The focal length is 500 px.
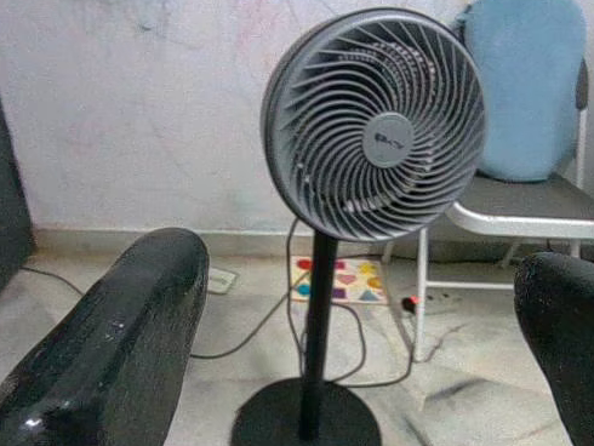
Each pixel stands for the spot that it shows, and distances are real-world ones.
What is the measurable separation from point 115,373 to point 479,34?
3.890 ft

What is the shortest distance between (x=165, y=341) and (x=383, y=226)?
1.664 feet

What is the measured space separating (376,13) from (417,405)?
0.795 metres

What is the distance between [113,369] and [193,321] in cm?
3.4

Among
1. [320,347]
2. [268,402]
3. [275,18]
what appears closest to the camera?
[320,347]

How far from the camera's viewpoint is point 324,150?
1.706 feet

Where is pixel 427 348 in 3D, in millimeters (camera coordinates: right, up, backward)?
(306, -296, -1129)

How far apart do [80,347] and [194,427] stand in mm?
963

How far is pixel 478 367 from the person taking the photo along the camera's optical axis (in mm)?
1087

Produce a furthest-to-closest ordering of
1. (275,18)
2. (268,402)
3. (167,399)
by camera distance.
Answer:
1. (275,18)
2. (268,402)
3. (167,399)

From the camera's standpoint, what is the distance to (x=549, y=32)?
106.6 cm

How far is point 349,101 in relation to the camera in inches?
19.92

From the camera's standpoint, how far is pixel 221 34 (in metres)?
1.141

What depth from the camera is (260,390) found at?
0.990 m

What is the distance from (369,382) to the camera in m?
1.040

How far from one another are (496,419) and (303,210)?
2.384 ft

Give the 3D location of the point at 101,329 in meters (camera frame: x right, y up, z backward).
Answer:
(-0.025, -0.014, -0.065)

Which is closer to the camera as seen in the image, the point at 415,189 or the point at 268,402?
the point at 415,189

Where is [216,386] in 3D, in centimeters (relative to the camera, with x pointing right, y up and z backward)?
(-16.6, -33.7, -101.7)

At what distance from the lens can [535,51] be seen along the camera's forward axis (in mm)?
1067

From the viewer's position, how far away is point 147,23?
1.120m

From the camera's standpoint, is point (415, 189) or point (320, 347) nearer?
point (415, 189)
